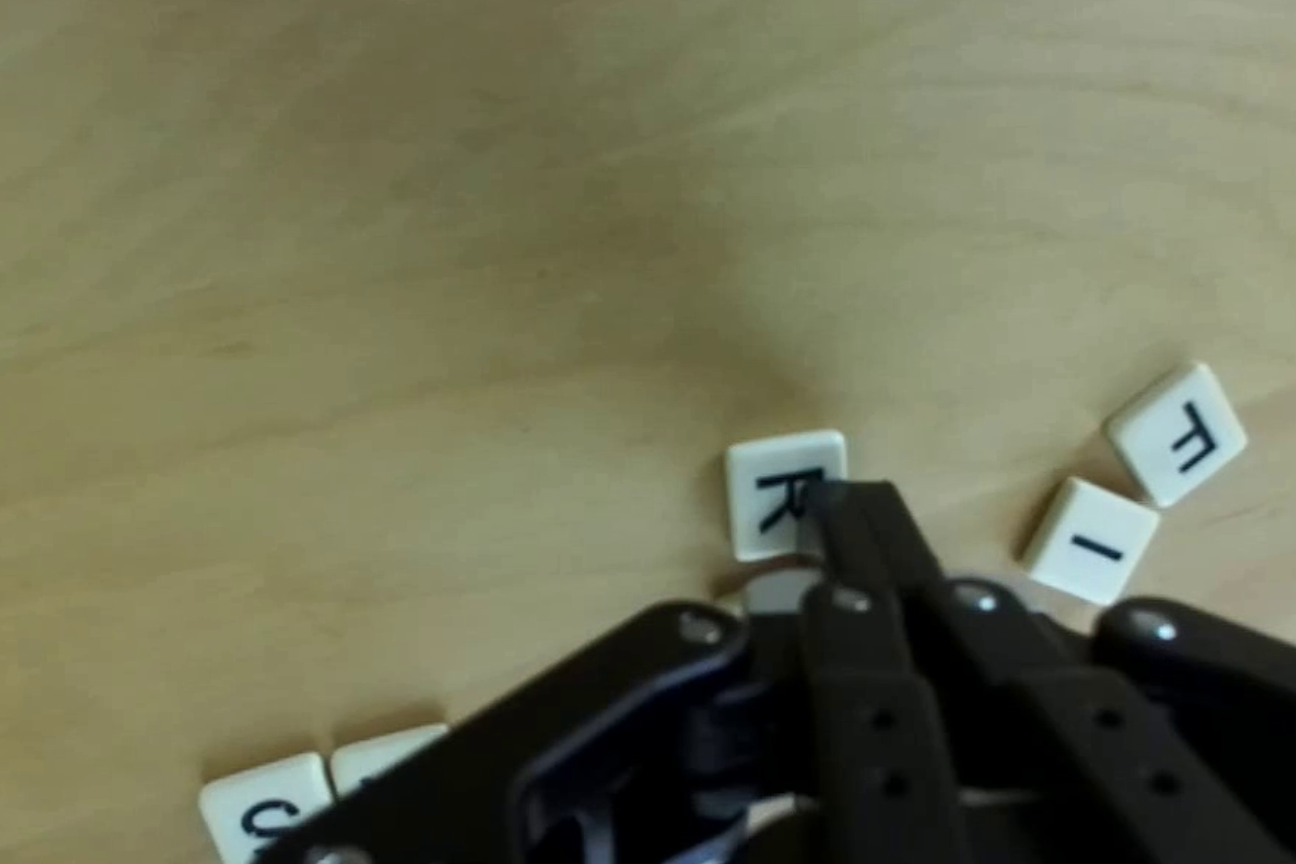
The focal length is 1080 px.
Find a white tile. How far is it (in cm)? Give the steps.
Location: (1175, 434)
Edges: (1130, 468), (1228, 398)
Apparent size = √((1228 - 1130)² + (468 - 398)²) = 120 px
True size ≈ 2.0 cm
Distance = focal length · true size / apparent size = 1080 · 2.0 / 120 = 18.0 cm
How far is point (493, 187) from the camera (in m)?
0.148
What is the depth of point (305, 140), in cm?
14.1
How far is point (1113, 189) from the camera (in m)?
0.168
